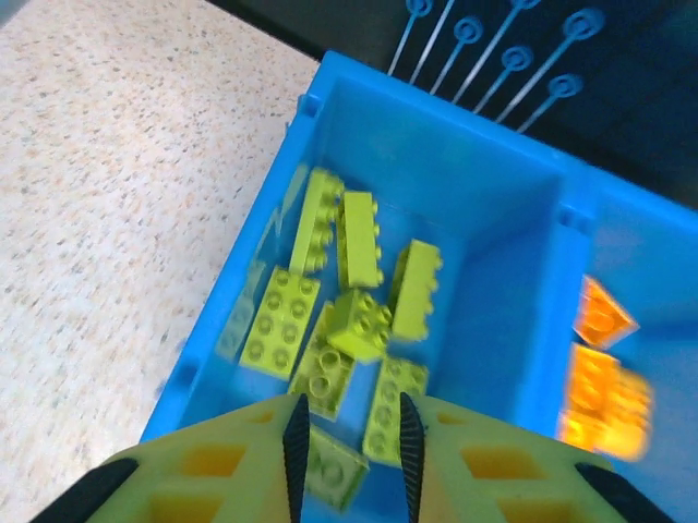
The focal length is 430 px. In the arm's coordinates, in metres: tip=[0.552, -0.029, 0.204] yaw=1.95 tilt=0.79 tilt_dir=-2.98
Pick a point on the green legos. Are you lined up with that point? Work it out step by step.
Green legos: at (327, 305)
Going straight down, the gripper lands at: (292, 397)
Error right in the picture ≈ 0.018 m
Error up in the picture ≈ 0.056 m
Picture right, in the arm's axes = (cos(yaw), sin(yaw)) = (cos(1.95), sin(1.95)) = (-0.370, 0.929)
Picture up, in the arm's axes = (-sin(yaw), cos(yaw)) = (-0.929, -0.370)
Move = error right × picture right + error up × picture up = 0.018 × (-0.370, 0.929) + 0.056 × (-0.929, -0.370) = (-0.059, -0.004) m
Goal = tip + move = (0.552, -0.029) + (-0.059, -0.004) = (0.493, -0.033) m
Distance to move = √((-0.059)² + (-0.004)²) = 0.059 m
Lined up (within 0.02 m)? 0.059 ≥ 0.02, so no
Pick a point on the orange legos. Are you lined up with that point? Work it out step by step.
Orange legos: at (600, 371)
Going straight down, the gripper lands at: (292, 397)
Error right in the picture ≈ 0.210 m
Error up in the picture ≈ 0.019 m
Picture right, in the arm's axes = (cos(yaw), sin(yaw)) = (cos(1.95), sin(1.95)) = (-0.370, 0.929)
Picture up, in the arm's axes = (-sin(yaw), cos(yaw)) = (-0.929, -0.370)
Move = error right × picture right + error up × picture up = 0.210 × (-0.370, 0.929) + 0.019 × (-0.929, -0.370) = (-0.095, 0.188) m
Goal = tip + move = (0.552, -0.029) + (-0.095, 0.188) = (0.457, 0.159) m
Distance to move = √((-0.095)² + 0.188²) = 0.211 m
Lined up (within 0.02 m)? 0.211 ≥ 0.02, so no
